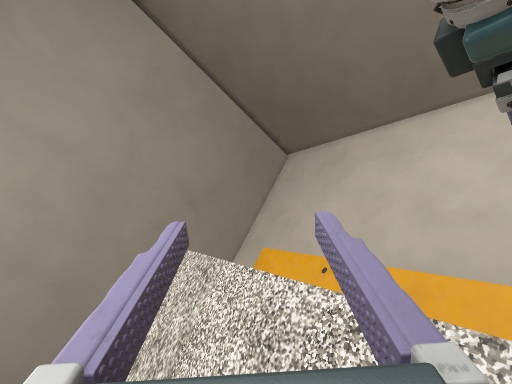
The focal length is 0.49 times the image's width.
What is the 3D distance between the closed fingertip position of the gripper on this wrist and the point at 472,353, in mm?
261

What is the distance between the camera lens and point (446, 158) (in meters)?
1.35

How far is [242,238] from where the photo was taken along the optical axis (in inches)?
90.72

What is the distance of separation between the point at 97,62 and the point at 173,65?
534mm

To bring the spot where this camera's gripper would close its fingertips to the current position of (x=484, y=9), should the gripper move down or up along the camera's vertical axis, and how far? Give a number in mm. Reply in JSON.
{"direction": "up", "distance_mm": 128}

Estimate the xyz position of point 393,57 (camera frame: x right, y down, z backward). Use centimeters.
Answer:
(77.3, -75.6, -147.2)

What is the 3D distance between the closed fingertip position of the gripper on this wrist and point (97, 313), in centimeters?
9.4

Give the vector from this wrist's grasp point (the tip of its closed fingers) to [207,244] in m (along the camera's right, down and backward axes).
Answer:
(-0.389, 0.401, -1.950)

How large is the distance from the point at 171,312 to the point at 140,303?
0.73 m

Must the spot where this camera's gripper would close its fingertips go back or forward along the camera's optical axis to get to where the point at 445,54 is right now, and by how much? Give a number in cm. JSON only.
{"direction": "forward", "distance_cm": 2.5}

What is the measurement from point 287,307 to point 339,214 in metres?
1.30

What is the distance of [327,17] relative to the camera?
145.8cm

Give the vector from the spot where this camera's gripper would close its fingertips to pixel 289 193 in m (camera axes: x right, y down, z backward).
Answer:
(0.291, -0.010, -2.082)

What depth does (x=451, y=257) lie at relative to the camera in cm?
105.3

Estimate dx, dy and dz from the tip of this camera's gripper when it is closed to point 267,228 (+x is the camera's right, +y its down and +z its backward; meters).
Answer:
(0.098, 0.278, -1.996)

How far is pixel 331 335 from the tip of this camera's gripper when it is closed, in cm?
28.2

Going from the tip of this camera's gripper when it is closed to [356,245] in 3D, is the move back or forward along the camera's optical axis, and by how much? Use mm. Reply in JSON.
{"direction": "back", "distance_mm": 46}

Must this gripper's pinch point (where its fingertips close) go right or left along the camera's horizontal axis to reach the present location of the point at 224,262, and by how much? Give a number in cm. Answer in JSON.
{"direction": "left", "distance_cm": 8.0}

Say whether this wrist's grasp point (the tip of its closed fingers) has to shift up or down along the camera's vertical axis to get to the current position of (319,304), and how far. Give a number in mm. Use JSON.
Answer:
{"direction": "down", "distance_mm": 150}

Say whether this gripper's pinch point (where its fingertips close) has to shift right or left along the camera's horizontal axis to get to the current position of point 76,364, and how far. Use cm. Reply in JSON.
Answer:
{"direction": "left", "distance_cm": 4.4}
